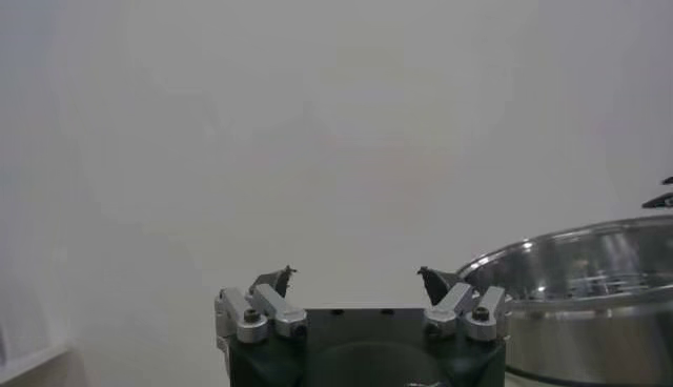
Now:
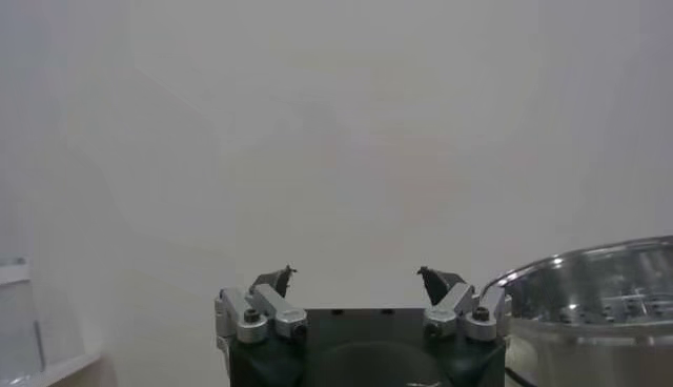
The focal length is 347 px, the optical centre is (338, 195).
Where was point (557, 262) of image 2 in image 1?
[528, 246]
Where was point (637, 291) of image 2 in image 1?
[600, 273]
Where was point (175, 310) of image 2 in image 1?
[147, 301]
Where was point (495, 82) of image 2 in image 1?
[471, 71]
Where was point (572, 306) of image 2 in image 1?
[541, 288]
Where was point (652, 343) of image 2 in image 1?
[610, 314]
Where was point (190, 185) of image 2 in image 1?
[162, 172]
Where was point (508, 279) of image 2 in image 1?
[480, 263]
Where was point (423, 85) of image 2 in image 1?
[400, 73]
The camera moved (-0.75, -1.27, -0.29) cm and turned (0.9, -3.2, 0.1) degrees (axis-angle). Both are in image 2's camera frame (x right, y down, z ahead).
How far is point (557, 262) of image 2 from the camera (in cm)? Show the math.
Same point in image 1: (528, 246)
Lens distortion: small
Without the rotation = (528, 246) rotated by (-0.9, 3.2, -0.1) degrees = (555, 253)
Shift in y = 253 - 262 = -9 px, too small to triangulate
Depth ≈ 48.8 cm
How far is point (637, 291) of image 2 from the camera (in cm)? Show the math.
Same point in image 1: (600, 273)
Lens distortion: small
Without the rotation = (600, 273) rotated by (-0.9, 3.2, -0.1) degrees = (633, 282)
Shift in y = 282 - 291 = -9 px, too small to triangulate
Depth ≈ 45.6 cm
